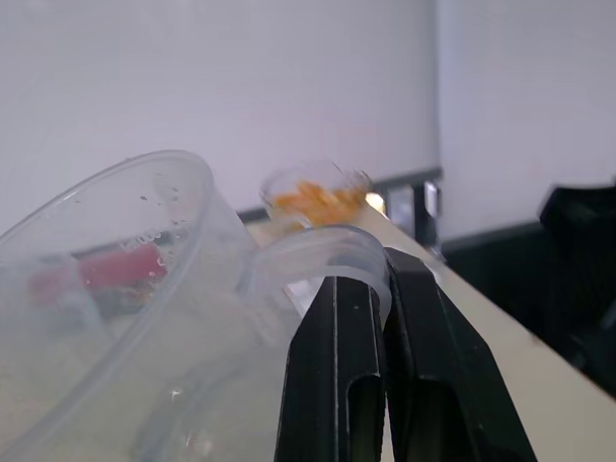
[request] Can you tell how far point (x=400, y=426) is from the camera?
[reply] Maybe 0.065 m.
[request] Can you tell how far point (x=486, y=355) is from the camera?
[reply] Maybe 0.063 m.
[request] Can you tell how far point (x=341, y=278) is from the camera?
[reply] Maybe 0.078 m.
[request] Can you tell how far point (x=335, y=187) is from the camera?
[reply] Maybe 0.565 m.
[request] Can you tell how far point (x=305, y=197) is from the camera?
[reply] Maybe 0.542 m.
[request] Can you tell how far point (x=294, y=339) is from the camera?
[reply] Maybe 0.068 m.
